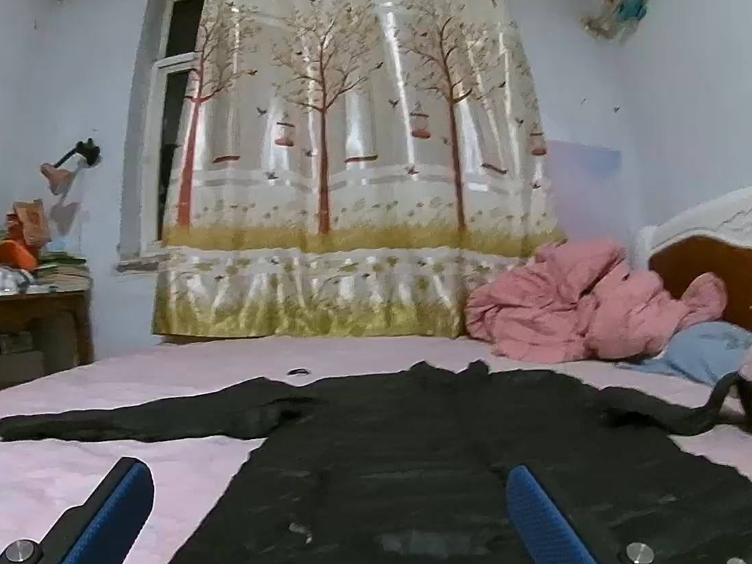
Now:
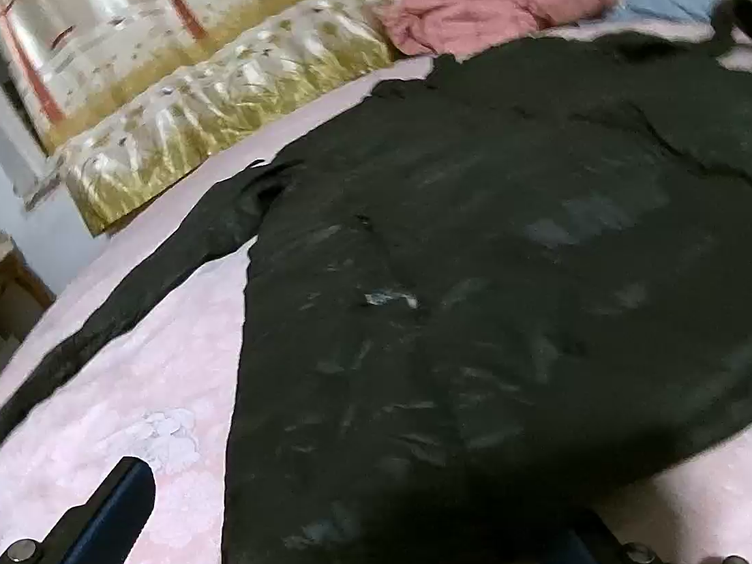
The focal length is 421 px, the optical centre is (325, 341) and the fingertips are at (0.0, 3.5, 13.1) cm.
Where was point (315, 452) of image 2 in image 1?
out of view
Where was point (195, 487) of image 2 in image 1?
[146, 557]
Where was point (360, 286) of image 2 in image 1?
[291, 516]
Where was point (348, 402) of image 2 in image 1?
out of view
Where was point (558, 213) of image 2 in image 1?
[405, 535]
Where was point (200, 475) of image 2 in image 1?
[152, 554]
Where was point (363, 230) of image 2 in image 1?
[317, 484]
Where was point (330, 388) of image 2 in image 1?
[240, 554]
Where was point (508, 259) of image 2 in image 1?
[361, 545]
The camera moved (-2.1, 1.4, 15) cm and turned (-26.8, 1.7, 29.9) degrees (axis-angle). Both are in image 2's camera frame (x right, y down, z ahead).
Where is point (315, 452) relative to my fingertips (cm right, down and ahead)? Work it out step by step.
Match in image 1: out of view, so can't triangulate
Estimated depth ~ 12.7 cm
Right of the camera ~ -0.3 cm
Down from the camera ~ 3.5 cm
From the fingertips = (right, down, depth) - fingertips = (-0.3, 3.5, 12.7) - (0.0, 3.5, 13.1) = (-0.3, 0.0, -0.4) cm
If I closed now, would that point be between the fingertips? yes
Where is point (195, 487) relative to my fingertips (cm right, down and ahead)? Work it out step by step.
Match in image 1: (146, 557)
Lens distortion: too large to triangulate
Estimated depth ~ 17.4 cm
Right of the camera ~ -5.8 cm
Down from the camera ~ 6.6 cm
From the fingertips = (right, down, depth) - fingertips = (-5.8, 6.6, 17.4) - (0.0, 3.5, 13.1) = (-5.8, 3.1, 4.3) cm
If I closed now, would that point be between the fingertips? no
